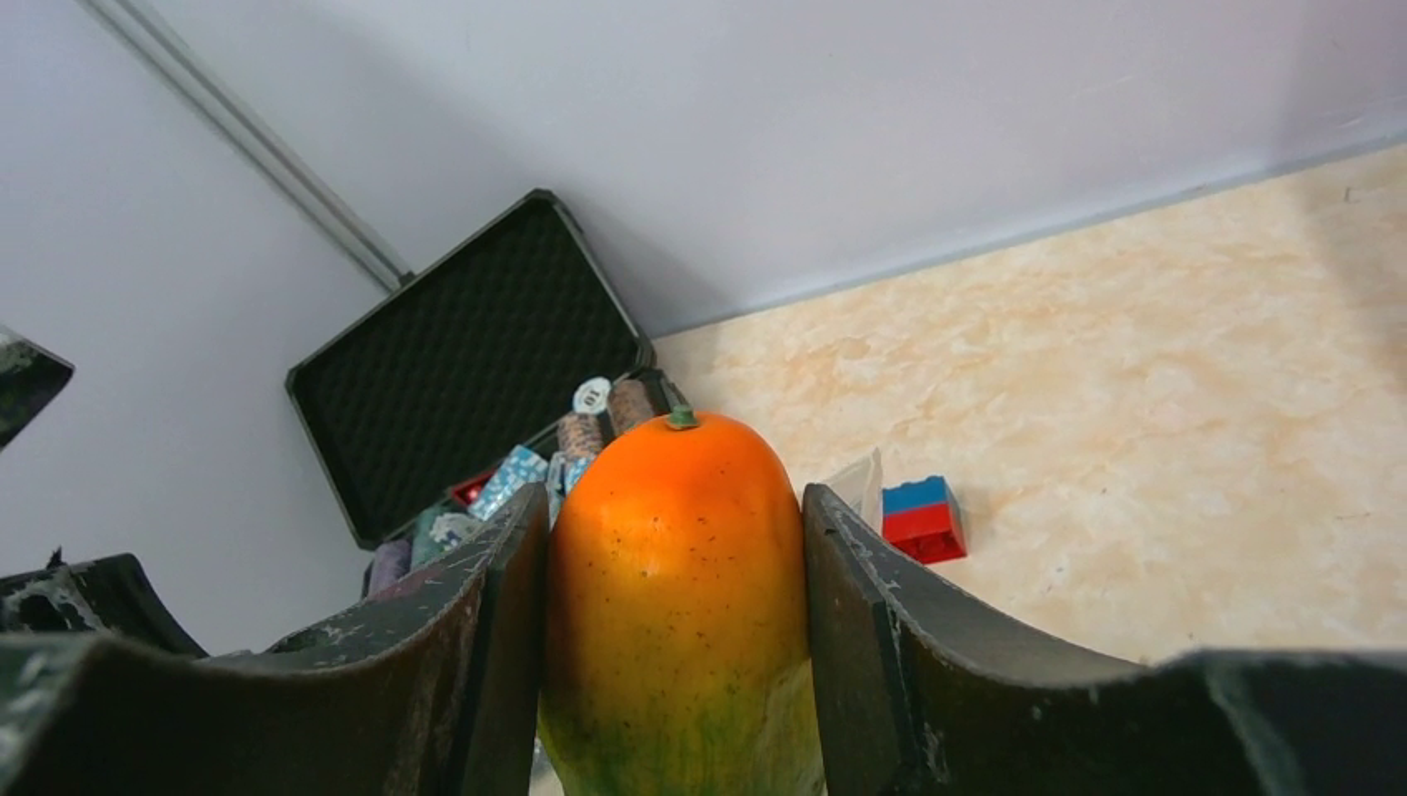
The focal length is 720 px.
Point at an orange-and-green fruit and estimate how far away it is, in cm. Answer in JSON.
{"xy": [676, 708], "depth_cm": 11.0}
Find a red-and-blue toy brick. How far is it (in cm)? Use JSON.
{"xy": [921, 504], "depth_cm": 42.0}
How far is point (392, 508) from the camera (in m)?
0.673
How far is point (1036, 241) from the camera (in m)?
0.564
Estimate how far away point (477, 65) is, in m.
0.617
